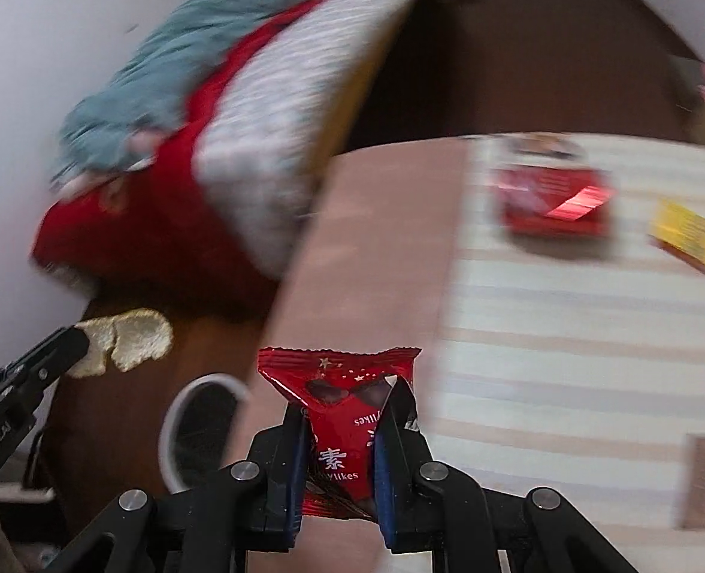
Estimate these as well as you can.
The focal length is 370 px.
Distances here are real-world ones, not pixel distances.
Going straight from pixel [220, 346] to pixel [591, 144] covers 1.020 m.
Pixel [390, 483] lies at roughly 0.072 m from the camera.
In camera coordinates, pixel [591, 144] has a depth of 0.340 m.
